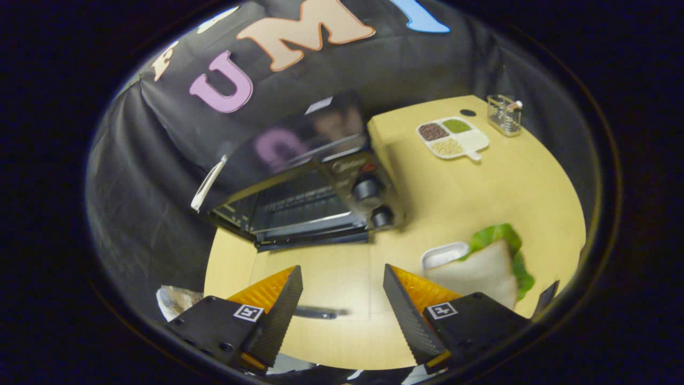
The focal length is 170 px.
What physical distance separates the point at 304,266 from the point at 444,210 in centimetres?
28.7

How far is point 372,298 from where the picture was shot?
0.234 metres

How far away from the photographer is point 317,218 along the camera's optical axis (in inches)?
13.10

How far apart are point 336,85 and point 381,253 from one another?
1.884ft

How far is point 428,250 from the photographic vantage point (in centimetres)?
23.2

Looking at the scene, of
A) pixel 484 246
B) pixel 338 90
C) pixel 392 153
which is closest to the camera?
pixel 484 246

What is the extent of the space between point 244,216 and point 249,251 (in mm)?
143

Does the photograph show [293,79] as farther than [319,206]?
Yes

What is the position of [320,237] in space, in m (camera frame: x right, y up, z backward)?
(-0.046, -0.078, -0.308)

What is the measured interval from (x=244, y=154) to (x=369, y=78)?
471mm

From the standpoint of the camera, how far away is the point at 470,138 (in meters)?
0.311

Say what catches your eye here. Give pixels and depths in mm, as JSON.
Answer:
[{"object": "table", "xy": [454, 198], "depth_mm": 269}, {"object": "sandwich", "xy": [481, 270], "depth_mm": 183}, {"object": "white tray", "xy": [442, 255], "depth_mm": 224}]

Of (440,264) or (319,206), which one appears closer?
(440,264)

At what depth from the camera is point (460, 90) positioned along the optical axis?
0.416 m

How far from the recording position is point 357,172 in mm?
160

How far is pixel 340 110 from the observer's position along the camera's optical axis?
217 mm

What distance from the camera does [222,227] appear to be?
282 millimetres

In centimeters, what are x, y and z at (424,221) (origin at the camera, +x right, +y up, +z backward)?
(13.2, -4.2, -27.2)
